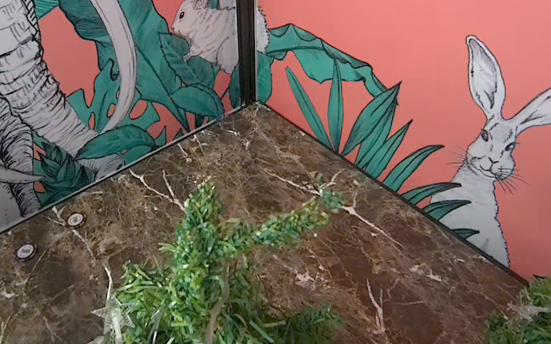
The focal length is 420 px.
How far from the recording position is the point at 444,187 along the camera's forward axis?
2.485 ft

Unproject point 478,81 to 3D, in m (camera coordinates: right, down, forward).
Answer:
(0.279, -0.121, 0.639)

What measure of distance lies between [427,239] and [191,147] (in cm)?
46.9

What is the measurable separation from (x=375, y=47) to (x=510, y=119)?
223 mm

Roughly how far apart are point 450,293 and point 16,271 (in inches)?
26.70

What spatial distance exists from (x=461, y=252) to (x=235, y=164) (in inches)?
16.18

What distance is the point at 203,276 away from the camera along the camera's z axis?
211 millimetres

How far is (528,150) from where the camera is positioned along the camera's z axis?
0.635 m

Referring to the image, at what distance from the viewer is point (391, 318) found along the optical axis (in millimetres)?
639

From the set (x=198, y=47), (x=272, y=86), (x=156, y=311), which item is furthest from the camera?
(x=272, y=86)

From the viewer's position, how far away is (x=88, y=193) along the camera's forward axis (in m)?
0.776

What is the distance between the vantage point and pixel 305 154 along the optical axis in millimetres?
877

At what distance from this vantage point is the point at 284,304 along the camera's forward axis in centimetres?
64.2

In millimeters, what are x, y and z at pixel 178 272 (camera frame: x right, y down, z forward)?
(-51, 47, 212)

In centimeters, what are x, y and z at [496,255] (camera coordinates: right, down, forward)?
(34.3, 12.0, 74.5)

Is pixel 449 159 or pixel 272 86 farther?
pixel 272 86

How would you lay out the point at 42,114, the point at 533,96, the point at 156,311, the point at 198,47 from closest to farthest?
the point at 156,311
the point at 533,96
the point at 42,114
the point at 198,47

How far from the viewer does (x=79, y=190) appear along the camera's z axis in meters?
0.851

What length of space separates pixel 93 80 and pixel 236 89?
37.8 cm

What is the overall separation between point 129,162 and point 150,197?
0.575ft

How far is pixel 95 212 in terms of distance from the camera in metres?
0.744

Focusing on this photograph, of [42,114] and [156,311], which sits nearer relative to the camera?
[156,311]

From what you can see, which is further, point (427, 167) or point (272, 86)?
point (272, 86)
